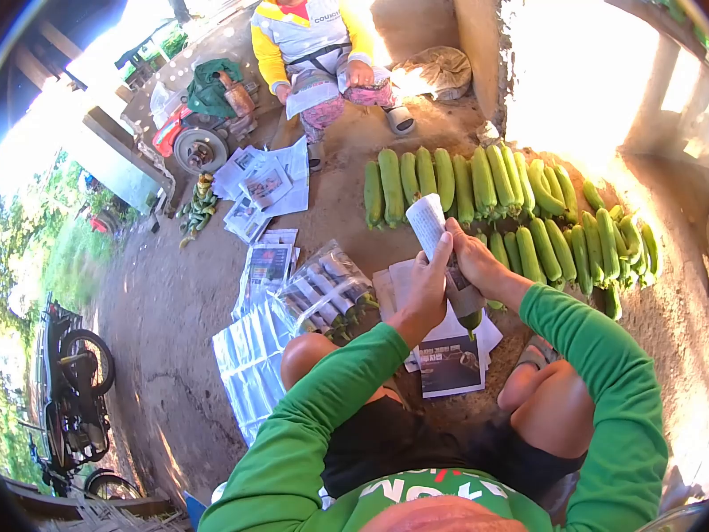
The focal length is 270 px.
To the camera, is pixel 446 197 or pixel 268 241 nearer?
pixel 446 197

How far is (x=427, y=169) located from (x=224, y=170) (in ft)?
3.616

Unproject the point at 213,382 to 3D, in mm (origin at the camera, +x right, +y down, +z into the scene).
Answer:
(-614, 496, 989)

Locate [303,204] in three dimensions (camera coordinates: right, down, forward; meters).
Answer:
(-0.208, -0.250, 1.078)

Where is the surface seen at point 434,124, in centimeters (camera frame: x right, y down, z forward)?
(34.0, -61.3, 103.2)

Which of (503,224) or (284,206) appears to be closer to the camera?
(503,224)

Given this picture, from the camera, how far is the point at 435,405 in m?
0.722

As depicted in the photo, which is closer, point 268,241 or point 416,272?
point 416,272

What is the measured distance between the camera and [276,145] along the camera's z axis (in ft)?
4.106

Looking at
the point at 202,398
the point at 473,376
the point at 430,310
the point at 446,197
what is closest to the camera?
the point at 430,310

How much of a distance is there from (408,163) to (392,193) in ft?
0.427

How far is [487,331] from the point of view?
71.8cm

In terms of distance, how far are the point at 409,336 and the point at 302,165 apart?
3.218 ft

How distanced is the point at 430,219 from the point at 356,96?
0.620 meters

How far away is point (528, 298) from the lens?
0.309 meters

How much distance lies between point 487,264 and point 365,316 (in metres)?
0.530

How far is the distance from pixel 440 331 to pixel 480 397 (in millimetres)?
245

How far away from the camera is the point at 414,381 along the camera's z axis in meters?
0.759

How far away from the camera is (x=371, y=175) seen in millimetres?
924

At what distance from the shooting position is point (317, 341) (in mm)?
446

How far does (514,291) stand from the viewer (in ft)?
1.079

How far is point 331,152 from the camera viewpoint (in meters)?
1.154

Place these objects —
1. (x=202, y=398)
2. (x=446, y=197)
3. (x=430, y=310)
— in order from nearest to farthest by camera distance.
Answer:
(x=430, y=310), (x=446, y=197), (x=202, y=398)
